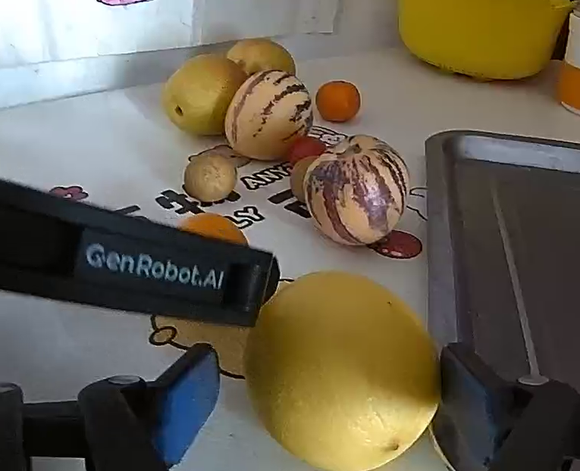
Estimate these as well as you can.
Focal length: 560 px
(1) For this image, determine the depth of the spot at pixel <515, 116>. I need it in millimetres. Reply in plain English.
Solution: Along the camera's viewing axis, the spot at pixel <515, 116> is 459 millimeters out.
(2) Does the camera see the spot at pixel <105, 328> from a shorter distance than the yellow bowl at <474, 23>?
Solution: yes
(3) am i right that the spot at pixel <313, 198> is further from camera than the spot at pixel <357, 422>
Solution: yes
